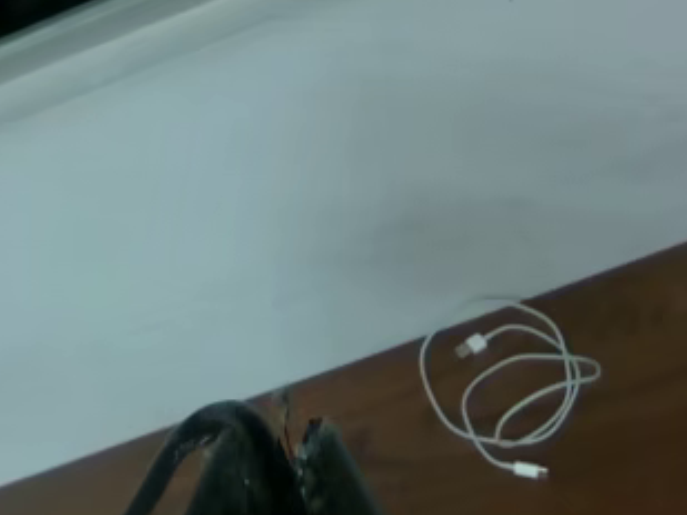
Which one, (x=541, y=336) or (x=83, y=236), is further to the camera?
(x=541, y=336)

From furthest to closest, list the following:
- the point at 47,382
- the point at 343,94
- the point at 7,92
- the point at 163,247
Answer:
the point at 47,382, the point at 163,247, the point at 343,94, the point at 7,92

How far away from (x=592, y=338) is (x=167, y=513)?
1.276 feet

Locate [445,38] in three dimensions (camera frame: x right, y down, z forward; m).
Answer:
(0.061, -0.134, 0.445)

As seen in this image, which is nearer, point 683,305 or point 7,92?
point 7,92

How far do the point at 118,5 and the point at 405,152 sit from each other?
0.211 m

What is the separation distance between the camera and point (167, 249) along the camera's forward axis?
1.639 feet

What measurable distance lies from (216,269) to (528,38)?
26.3 cm

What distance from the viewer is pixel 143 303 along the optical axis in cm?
53.1

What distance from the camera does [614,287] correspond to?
66.2 cm

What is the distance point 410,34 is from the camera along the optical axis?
0.436 meters

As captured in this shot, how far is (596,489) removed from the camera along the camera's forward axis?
55.8 centimetres

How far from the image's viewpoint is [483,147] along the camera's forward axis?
519 millimetres

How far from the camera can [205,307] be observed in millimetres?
555

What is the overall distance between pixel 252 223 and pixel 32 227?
0.148 m

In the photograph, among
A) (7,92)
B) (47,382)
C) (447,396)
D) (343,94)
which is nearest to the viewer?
(7,92)

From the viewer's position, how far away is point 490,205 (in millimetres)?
563

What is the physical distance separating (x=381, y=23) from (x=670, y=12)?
19.6cm

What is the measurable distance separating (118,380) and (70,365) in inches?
1.83

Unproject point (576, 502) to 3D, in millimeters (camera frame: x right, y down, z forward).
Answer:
(169, 180, 555)

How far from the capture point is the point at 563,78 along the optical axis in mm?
495

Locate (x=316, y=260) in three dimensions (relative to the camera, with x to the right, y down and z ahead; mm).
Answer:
(-22, 2, 553)

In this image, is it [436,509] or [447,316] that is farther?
[447,316]
